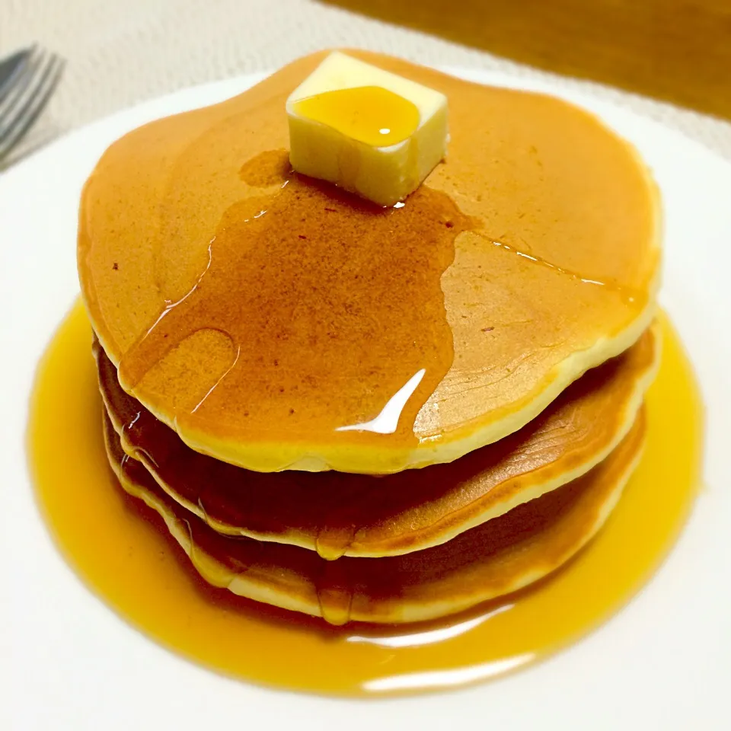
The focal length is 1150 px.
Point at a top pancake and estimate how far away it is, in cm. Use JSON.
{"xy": [366, 280], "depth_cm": 23.7}
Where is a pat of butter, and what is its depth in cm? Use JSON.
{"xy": [365, 129], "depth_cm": 24.3}
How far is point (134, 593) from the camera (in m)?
0.256
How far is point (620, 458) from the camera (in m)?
0.268
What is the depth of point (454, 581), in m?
0.249
